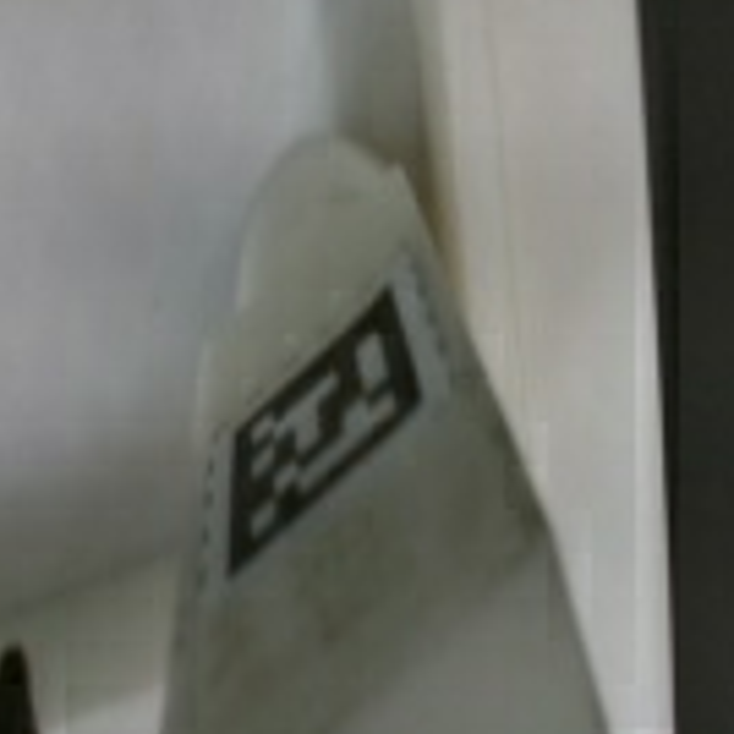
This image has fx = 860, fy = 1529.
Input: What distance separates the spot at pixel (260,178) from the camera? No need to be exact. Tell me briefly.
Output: It's 146 millimetres away.
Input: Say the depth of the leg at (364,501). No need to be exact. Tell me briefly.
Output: About 76 millimetres.
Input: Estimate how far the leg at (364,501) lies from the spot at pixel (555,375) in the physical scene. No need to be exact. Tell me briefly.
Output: About 62 millimetres, straight-line.
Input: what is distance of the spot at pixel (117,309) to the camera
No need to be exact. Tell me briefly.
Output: Maybe 147 millimetres.
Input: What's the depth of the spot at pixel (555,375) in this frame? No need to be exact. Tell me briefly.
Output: 130 millimetres, roughly.
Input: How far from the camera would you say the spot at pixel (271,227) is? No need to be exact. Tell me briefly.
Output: Depth: 135 millimetres.
